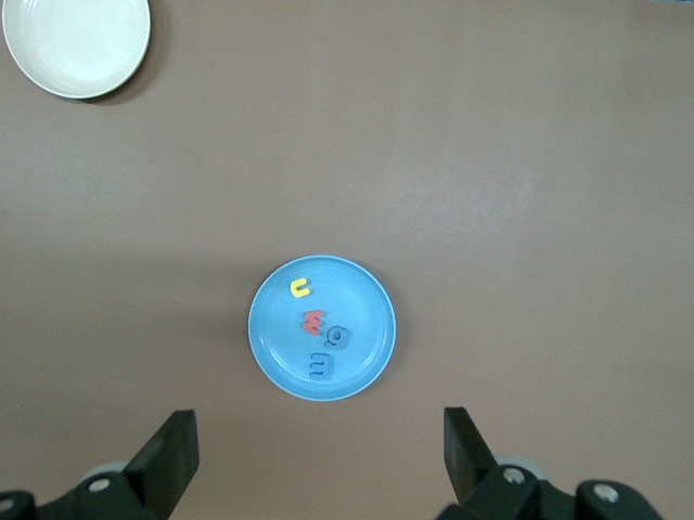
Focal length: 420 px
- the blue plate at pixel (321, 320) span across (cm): 19.6
